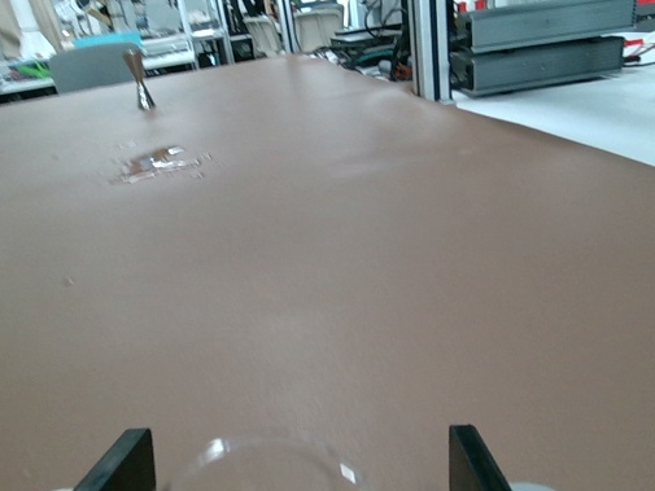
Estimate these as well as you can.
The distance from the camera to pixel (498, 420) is 204 mm.
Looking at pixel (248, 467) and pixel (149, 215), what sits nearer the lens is pixel (248, 467).
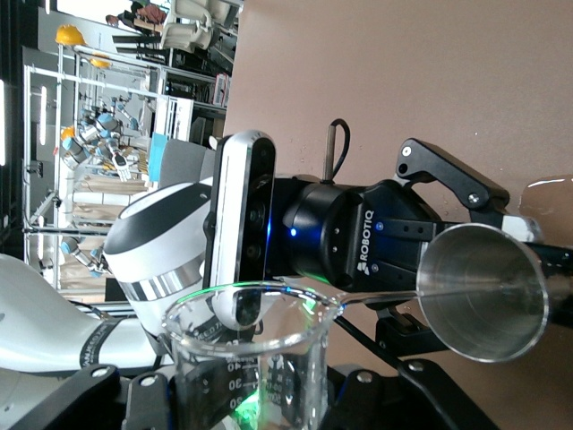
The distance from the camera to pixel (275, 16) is 884 mm.
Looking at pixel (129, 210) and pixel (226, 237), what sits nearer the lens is pixel (226, 237).
